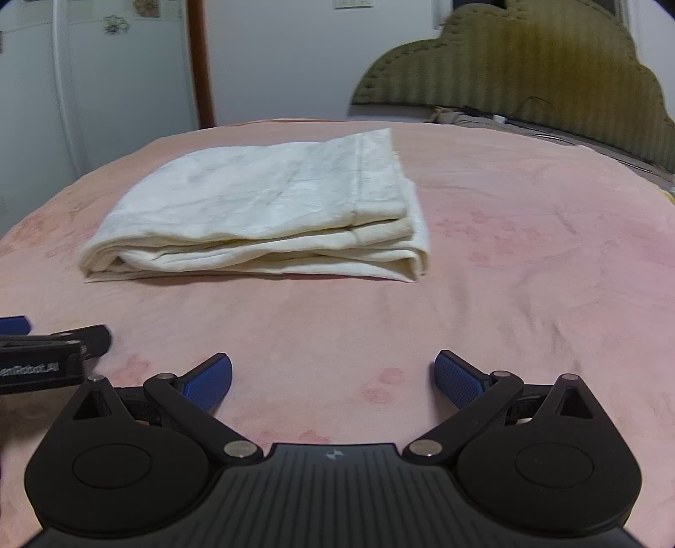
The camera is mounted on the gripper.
Please compare point <298, 323> and point <95, 381> and say which is nearer to the camera.
Point <95, 381>
Checking: how far is point <210, 59> from my camera right now in cm?
About 121.7 cm
Is point <575, 357> less than 24 cm away from where the picture was taken? (yes/no)
Yes
